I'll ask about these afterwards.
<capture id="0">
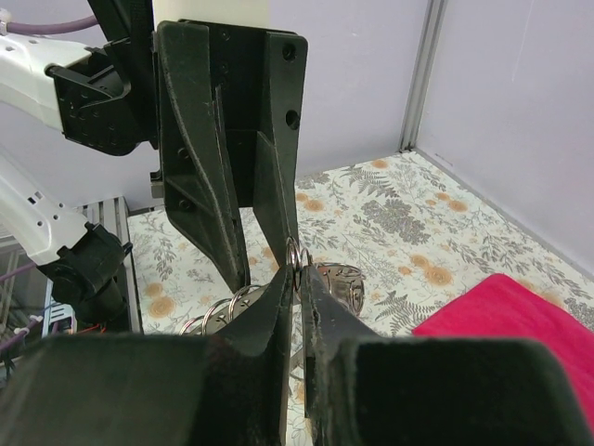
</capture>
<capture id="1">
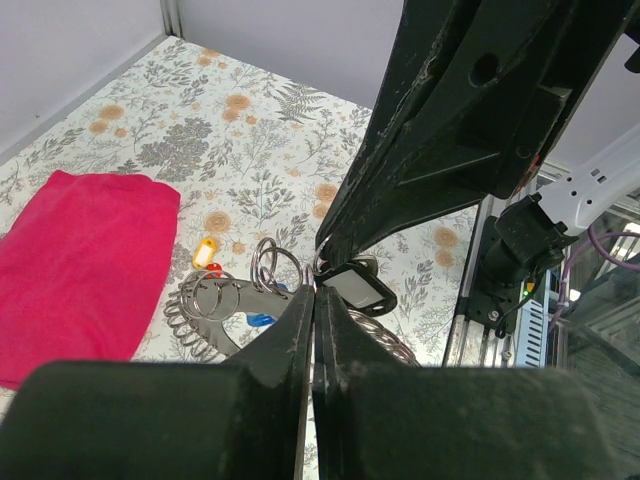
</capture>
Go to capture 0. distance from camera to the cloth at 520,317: 52.9 centimeters.
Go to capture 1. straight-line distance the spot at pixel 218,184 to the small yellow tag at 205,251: 13.0 centimeters.
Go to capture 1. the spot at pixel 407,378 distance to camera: 3.2 centimeters.
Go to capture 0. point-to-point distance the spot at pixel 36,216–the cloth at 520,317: 65.0 centimeters.
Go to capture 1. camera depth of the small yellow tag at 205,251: 53.9 centimeters.
